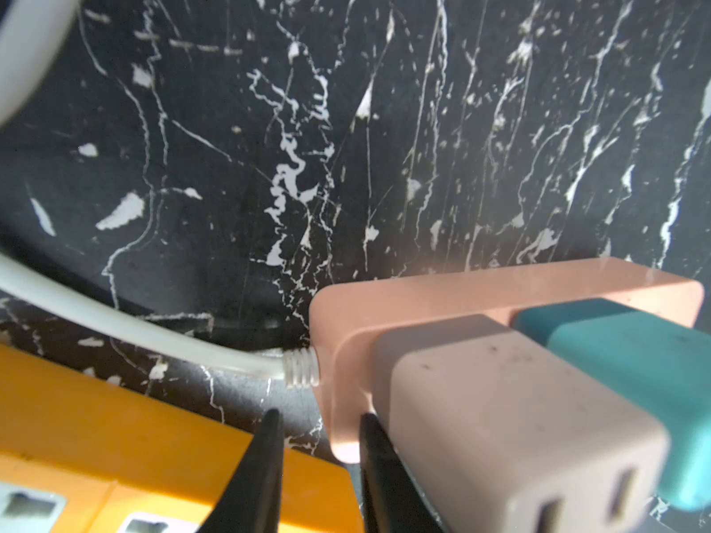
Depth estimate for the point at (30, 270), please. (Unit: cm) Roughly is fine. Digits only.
8
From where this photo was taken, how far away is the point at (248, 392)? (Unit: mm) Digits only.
116
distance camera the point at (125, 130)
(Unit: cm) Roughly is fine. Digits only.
8
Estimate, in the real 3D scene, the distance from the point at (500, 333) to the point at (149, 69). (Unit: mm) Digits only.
119
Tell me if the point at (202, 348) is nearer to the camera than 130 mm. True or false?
true
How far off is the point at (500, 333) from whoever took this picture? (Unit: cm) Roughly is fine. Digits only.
9
